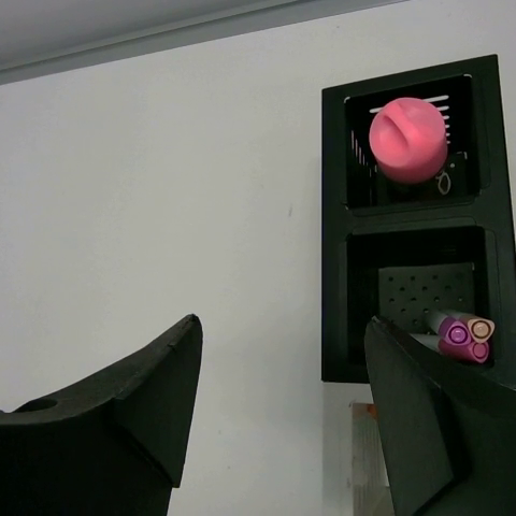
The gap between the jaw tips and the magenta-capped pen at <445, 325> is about 0.116 m.
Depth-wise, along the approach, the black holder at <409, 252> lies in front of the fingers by 0.117 m.
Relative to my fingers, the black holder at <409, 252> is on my right.
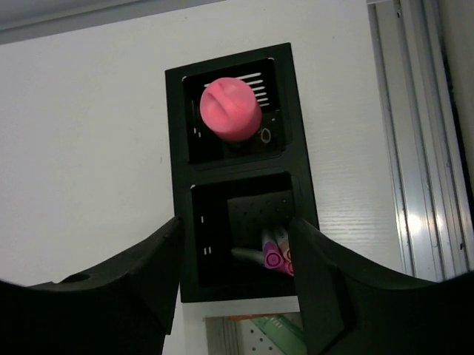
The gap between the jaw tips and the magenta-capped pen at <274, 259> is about 0.065 m.
